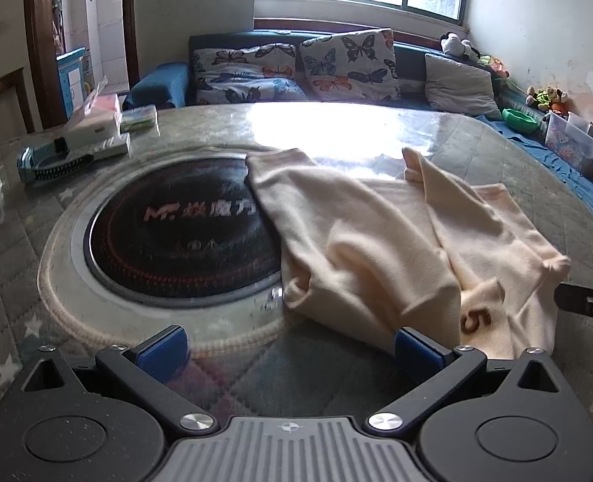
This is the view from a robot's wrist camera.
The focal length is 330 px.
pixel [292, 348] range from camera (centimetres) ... 19.6
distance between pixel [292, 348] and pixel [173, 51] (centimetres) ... 214.9
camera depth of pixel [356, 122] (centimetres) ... 52.0
